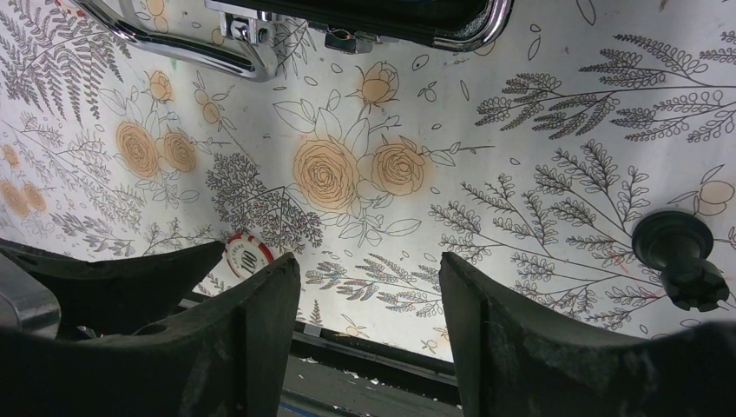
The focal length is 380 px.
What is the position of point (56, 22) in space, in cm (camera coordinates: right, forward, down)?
(-19.9, 23.5, -12.0)

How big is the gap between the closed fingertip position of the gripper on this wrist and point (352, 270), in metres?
0.07

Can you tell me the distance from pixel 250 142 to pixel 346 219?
0.07 meters

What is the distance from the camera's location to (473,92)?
5.98 inches

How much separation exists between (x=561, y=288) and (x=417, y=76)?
11.5 centimetres

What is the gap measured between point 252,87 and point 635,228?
0.613 ft

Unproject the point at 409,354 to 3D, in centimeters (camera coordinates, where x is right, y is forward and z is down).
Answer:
(2.3, 23.3, 8.8)

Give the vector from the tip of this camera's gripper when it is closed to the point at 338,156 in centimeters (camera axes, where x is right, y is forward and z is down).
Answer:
(-1.6, 4.1, -4.7)

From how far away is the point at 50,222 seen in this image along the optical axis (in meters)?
0.35

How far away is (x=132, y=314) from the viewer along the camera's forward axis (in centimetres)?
20.1

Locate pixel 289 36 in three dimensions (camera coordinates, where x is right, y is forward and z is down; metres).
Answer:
(-0.038, 0.175, -0.082)

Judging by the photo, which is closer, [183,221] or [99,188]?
[183,221]

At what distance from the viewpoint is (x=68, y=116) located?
27.1 centimetres

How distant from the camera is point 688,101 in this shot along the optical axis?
0.12m

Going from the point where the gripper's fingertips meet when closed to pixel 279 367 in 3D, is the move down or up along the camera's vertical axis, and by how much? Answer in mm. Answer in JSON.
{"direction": "down", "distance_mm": 29}

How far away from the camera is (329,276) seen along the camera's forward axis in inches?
8.96

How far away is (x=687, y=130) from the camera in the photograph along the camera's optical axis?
0.13m

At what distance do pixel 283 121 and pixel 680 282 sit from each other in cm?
17.7

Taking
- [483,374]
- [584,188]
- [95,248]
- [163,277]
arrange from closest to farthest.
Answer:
[483,374]
[584,188]
[163,277]
[95,248]

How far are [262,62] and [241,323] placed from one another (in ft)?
0.40

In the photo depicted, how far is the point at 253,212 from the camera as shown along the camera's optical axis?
0.23m

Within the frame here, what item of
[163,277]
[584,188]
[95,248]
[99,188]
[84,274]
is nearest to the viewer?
[584,188]

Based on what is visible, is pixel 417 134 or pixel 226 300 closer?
pixel 226 300

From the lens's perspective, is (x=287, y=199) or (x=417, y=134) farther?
(x=287, y=199)

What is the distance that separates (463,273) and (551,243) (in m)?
0.07

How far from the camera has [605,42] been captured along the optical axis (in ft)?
0.42

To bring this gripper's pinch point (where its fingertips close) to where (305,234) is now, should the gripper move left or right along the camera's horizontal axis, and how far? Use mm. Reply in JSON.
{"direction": "left", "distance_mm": 38}
